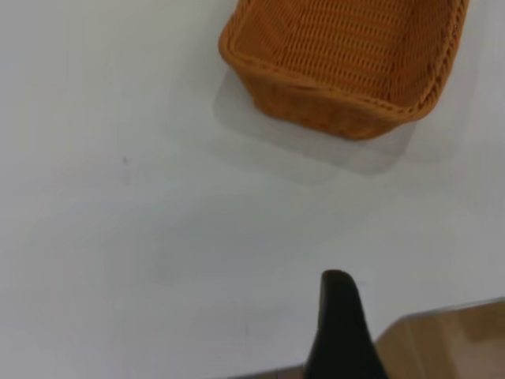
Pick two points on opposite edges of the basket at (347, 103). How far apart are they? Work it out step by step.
Real span: about 18.7 cm
Edges: (234, 69), (450, 69)
Span in the image = 450 - 234 = 216 px
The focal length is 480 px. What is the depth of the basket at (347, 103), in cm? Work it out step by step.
Distance from the camera = focal length * real span / span in the image = 480 * 18.7 / 216 = 41.6 cm
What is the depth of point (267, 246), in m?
0.448
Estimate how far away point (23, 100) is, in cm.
52.4
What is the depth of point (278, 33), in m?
0.536
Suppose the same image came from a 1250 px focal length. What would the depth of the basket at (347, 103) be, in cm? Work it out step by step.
Distance from the camera = focal length * real span / span in the image = 1250 * 18.7 / 216 = 108.2 cm
